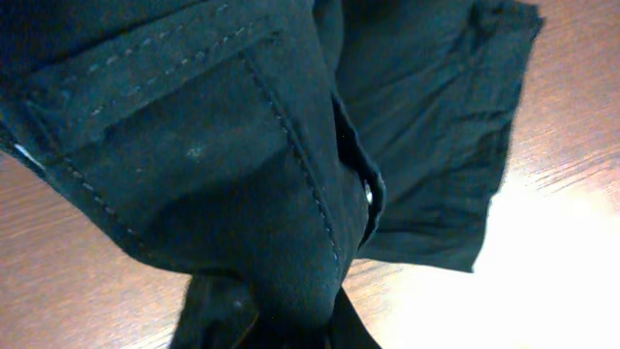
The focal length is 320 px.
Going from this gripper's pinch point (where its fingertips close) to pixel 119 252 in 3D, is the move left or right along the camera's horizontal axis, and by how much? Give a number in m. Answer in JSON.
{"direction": "left", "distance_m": 0.190}

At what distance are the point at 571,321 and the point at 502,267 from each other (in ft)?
0.37

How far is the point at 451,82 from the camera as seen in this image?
0.33 metres

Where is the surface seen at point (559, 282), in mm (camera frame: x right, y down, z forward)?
(290, 125, 363)

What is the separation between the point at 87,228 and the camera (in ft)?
1.01

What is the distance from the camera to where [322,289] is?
0.07m

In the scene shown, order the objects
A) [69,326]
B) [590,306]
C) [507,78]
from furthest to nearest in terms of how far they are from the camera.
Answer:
[590,306]
[507,78]
[69,326]

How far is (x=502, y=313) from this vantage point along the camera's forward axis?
1.170ft

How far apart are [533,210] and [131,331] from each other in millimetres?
453

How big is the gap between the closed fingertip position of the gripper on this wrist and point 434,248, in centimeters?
27.8

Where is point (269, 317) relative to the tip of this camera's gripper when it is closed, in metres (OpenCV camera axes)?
(-0.008, -0.004, -0.030)

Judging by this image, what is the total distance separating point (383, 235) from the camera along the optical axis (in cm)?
32.8

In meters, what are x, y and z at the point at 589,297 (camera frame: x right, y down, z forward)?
(0.330, 0.144, 0.369)

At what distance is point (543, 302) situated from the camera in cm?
36.2

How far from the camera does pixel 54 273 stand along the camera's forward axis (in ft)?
1.00

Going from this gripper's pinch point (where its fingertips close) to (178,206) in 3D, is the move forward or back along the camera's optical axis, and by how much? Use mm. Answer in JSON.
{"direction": "back", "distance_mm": 25}

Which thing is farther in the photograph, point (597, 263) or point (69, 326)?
point (597, 263)

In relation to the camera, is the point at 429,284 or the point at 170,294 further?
the point at 429,284

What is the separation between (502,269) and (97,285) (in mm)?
432

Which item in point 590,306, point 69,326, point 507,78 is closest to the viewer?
point 69,326

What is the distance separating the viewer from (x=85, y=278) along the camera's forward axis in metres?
0.31

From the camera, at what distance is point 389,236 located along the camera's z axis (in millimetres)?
329

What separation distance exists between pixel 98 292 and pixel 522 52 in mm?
514

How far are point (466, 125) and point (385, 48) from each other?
4.72 inches

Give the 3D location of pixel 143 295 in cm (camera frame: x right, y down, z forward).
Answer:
(-16.8, 12.0, 31.4)

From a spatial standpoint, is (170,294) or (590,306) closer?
(170,294)

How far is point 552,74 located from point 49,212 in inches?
21.81
